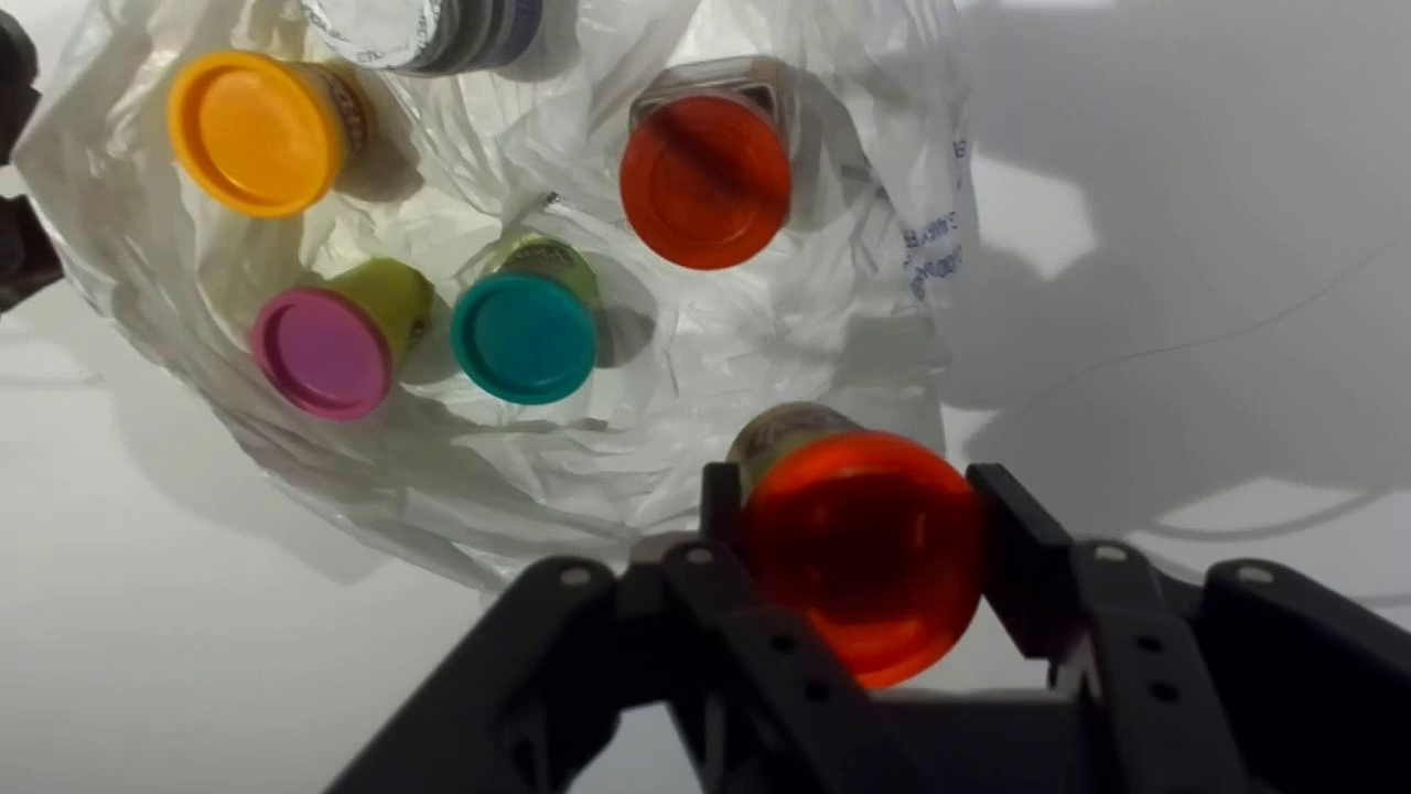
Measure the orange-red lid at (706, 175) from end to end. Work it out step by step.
Physical size ≈ 4.3 cm
Opposite edges: (706, 95), (706, 269)
Size in pixels = 269 - 95 = 174 px
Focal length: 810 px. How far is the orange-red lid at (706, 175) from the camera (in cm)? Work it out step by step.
Depth = focal length × physical size / size in pixels = 810 × 4.3 / 174 = 20.0 cm
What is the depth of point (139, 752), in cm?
48.2
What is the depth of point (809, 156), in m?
0.285
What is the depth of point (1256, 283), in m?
0.317
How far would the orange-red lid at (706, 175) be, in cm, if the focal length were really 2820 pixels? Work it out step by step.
Depth = focal length × physical size / size in pixels = 2820 × 4.3 / 174 = 69.7 cm
